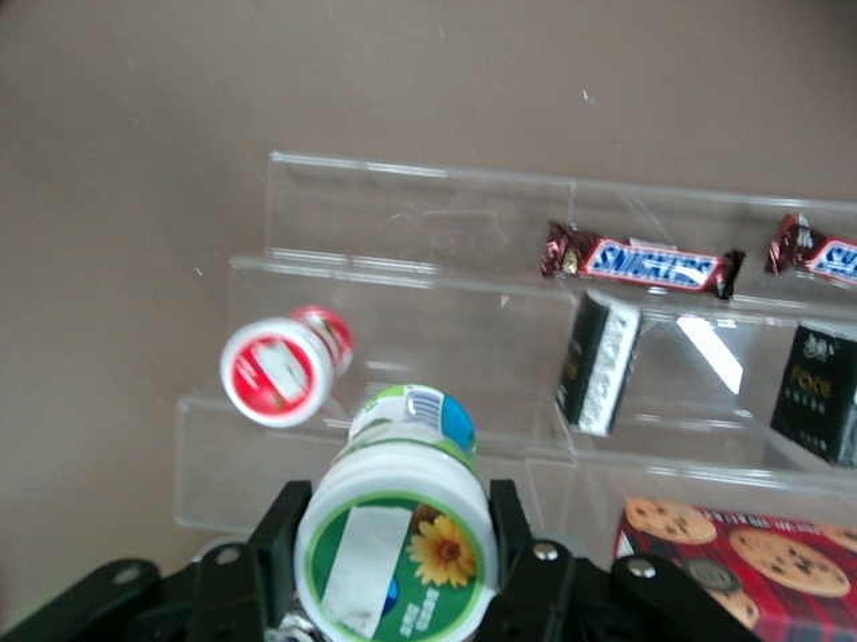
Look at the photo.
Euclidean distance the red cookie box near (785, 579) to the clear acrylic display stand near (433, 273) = 11.7 inches
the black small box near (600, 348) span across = 1.5 inches
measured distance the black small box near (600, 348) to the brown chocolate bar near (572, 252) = 4.4 inches
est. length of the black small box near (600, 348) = 3.1 inches
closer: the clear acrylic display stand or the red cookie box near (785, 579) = the red cookie box
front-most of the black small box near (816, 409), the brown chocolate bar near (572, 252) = the black small box
